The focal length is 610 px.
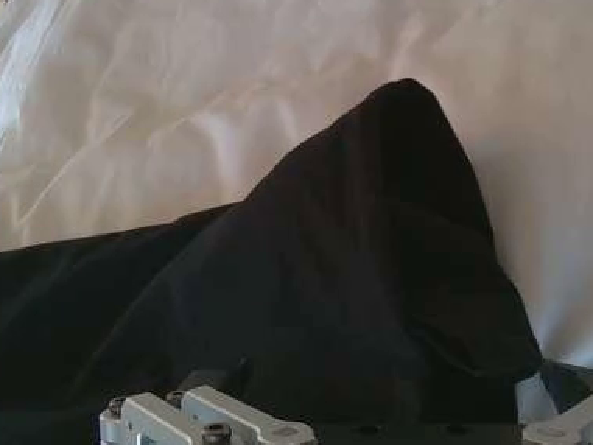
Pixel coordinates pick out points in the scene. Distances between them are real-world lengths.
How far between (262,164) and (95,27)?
32.9cm

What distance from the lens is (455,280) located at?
8.25 inches

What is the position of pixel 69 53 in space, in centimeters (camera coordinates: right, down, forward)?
(-20.6, -15.5, 58.7)

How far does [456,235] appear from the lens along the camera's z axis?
0.703 ft

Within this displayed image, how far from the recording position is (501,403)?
7.47 inches

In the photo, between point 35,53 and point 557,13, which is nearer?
point 557,13

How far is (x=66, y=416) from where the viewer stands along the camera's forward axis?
0.945 ft

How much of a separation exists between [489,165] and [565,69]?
0.175ft

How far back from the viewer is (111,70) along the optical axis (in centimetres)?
53.9

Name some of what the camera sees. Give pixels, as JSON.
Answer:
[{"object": "fabric", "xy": [344, 274]}]

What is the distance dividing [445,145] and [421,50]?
0.106m

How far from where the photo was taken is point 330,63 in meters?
0.369

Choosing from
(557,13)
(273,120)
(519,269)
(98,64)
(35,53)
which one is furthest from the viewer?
(35,53)

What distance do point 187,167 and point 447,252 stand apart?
22.1 centimetres

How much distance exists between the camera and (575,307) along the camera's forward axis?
0.200 metres

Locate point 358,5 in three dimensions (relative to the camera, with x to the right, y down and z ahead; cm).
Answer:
(4.0, -13.7, 38.3)

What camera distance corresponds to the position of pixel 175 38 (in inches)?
19.88

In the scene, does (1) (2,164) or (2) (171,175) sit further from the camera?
(1) (2,164)
